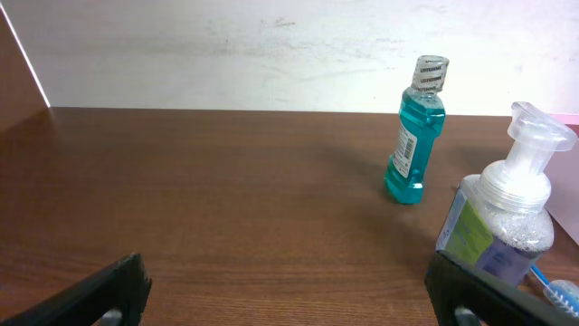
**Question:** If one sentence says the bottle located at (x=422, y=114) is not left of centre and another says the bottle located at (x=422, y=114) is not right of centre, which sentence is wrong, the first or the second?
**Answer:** the second

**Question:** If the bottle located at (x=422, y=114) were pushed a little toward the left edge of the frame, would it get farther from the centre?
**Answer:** no

